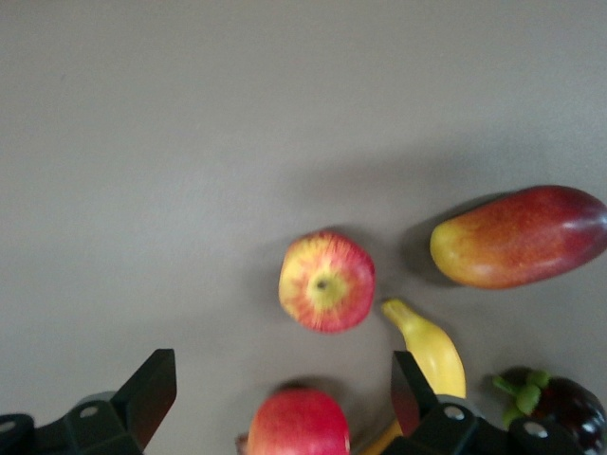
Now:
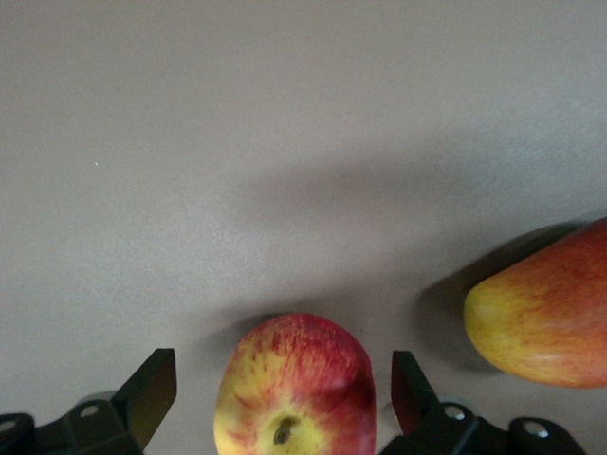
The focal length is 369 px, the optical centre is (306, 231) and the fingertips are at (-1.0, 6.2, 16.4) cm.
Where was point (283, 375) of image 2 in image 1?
[326, 251]
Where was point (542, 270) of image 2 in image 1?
[479, 215]
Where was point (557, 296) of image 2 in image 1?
[483, 229]
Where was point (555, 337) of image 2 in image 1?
[478, 253]
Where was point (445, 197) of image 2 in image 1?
[425, 177]
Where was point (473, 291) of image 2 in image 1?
[437, 227]
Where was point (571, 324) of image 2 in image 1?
[488, 245]
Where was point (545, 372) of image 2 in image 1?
[472, 275]
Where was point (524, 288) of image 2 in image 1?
[466, 225]
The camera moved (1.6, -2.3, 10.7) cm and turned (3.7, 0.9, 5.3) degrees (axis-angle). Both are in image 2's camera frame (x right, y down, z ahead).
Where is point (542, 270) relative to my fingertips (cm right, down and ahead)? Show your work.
In image 1: (479, 215)
Lens distortion: small
Corrected for the turn = (479, 215) rotated by (-3.7, -0.9, -5.3) degrees = (471, 223)
Shift in x = 471 - 542 = -71 px
Pixels from centre = 471 - 306 = 165 px
Depth = (focal length × move right - pixels from centre × move ahead) / shift = (369 × 1.6 - 165 × 10.7) / (-71) = (590.4 - 1765.5) / (-71) = -1175.1 / (-71) = 16.6 cm
Right of the camera ≈ 10.8 cm
Down from the camera ≈ 1.8 cm
From the fingertips = (right, down, depth) - fingertips = (10.8, 1.8, 16.6) - (-1.0, 6.2, 16.4) = (11.8, -4.4, 0.2) cm
Is that point where the fingertips would close? no
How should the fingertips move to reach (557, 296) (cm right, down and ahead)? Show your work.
In image 1: (483, 229)
Lens distortion: small
Corrected for the turn = (483, 229) rotated by (-3.7, -0.9, -5.3) degrees = (476, 237)
Shift in x = 476 - 557 = -81 px
Pixels from centre = 476 - 306 = 170 px
Depth = (focal length × move right - pixels from centre × move ahead) / shift = (369 × 1.6 - 170 × 10.7) / (-81) = (590.4 - 1819) / (-81) = -1228.6 / (-81) = 15.2 cm
Right of the camera ≈ 10.5 cm
Down from the camera ≈ 2.7 cm
From the fingertips = (right, down, depth) - fingertips = (10.5, 2.7, 15.2) - (-1.0, 6.2, 16.4) = (11.5, -3.5, -1.2) cm
Is that point where the fingertips would close? no
